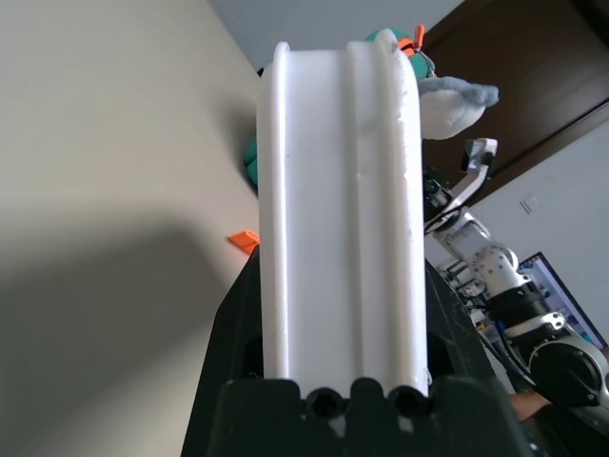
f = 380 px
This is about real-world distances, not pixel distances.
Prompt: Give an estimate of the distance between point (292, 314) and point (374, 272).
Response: 0.017 m.

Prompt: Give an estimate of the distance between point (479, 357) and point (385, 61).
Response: 0.062 m.

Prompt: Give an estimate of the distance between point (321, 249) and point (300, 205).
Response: 0.009 m.

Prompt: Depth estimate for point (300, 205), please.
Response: 0.073 m.

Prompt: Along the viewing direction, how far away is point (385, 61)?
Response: 0.074 m.

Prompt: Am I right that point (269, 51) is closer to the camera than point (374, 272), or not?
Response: No.

